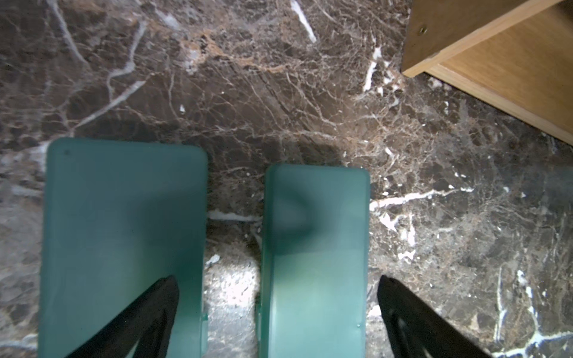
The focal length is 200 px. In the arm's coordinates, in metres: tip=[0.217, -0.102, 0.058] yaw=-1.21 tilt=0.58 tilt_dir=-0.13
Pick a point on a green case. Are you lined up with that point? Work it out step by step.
Green case: at (126, 208)
Going straight down, the gripper lands at: (271, 268)
Gap right in the image ≈ -0.071 m
Gap up in the image ≈ 0.035 m
Image right, in the arm's axes = (cos(yaw), sin(yaw)) = (cos(-1.21), sin(-1.21)) = (0.353, -0.936)
Image up, in the arm's axes = (-sin(yaw), cos(yaw)) = (0.936, 0.353)
Move = gap right × image right + gap up × image up = -0.071 × (0.353, -0.936) + 0.035 × (0.936, 0.353) = (0.008, 0.079) m
Goal = tip + move = (0.217, -0.102) + (0.008, 0.079) = (0.225, -0.023) m
Length of the move = √(0.008² + 0.079²) = 0.079 m
Lined up (within 0.02 m)? 0.079 ≥ 0.02, so no
